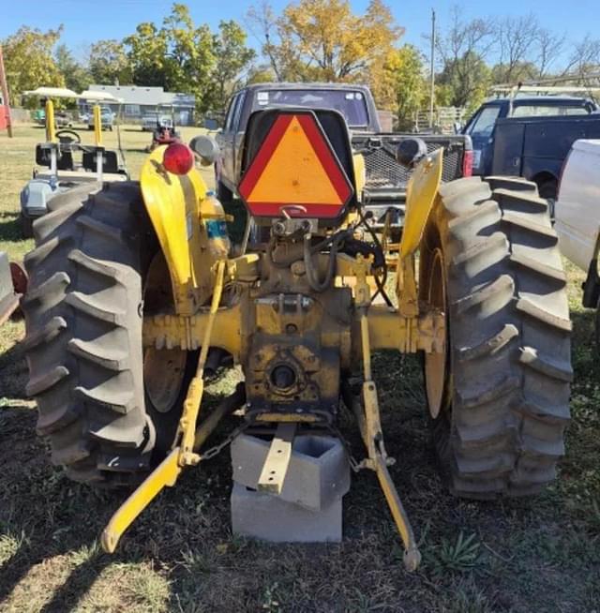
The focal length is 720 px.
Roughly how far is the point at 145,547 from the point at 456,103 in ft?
186

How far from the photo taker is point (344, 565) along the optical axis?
9.82 ft

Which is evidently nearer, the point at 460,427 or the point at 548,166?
the point at 460,427

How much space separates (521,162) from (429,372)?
8.33m

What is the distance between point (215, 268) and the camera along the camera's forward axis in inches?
147

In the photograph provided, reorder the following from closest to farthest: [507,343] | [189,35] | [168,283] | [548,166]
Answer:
[507,343] → [168,283] → [548,166] → [189,35]

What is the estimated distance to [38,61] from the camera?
203 feet

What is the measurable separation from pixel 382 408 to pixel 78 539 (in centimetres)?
198

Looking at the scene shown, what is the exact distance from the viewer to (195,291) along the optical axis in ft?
11.3

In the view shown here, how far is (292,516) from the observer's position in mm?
3109

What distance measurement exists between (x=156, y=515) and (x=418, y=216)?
5.90ft

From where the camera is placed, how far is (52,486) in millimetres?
3559

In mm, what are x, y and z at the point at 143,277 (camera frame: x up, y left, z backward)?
(135, 738, -3387)

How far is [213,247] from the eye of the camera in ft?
13.1

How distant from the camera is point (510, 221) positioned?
9.98 feet

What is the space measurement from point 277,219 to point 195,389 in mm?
845

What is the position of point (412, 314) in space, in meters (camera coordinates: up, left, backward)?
(-0.04, -0.53, -3.36)

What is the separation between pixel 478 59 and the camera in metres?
59.0

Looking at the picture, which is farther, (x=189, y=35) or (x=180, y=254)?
(x=189, y=35)

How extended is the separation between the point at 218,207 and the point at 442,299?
4.45ft

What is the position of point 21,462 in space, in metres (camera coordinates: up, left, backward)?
(-0.84, 1.51, -3.87)

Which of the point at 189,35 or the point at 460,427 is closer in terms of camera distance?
the point at 460,427

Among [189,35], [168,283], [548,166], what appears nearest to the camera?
[168,283]
